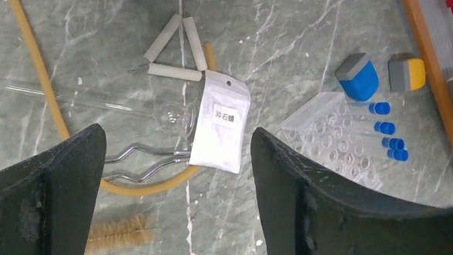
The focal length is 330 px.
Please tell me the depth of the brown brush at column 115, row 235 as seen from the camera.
12 inches.
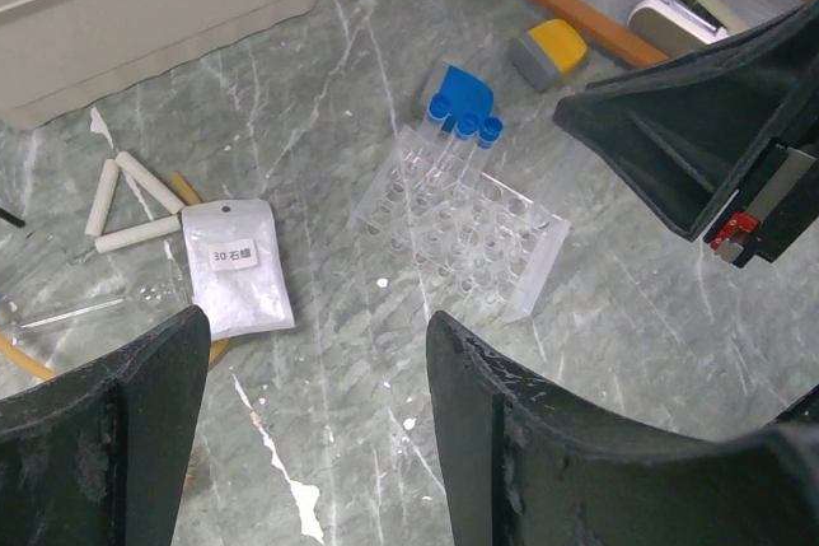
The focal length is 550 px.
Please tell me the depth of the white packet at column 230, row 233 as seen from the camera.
14 inches.
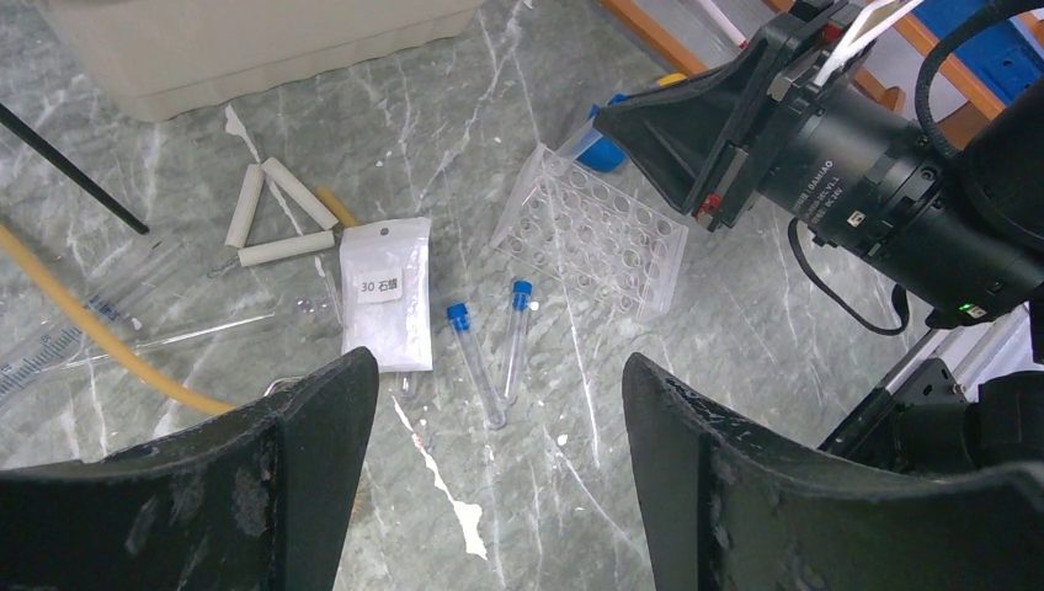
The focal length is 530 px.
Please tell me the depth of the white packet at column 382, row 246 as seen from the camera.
13 inches.
